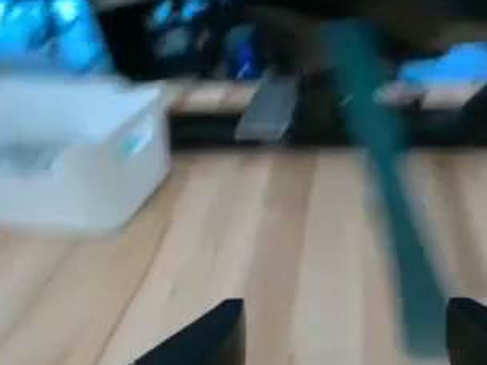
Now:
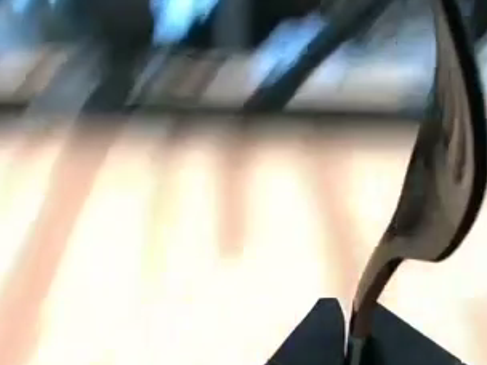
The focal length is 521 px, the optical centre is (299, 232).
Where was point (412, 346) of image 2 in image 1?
on the gripper
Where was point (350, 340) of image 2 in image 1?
on the gripper
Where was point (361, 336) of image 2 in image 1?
on the gripper
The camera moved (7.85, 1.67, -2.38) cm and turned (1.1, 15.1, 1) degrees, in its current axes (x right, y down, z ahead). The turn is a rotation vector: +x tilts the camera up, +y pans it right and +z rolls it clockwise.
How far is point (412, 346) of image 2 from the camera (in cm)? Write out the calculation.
In image 1: it moves with the camera, so can't triangulate
Depth by eye ~ 8.1 cm
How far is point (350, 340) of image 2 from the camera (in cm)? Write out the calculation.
In image 1: it moves with the camera, so can't triangulate
Depth by eye ~ 8.9 cm
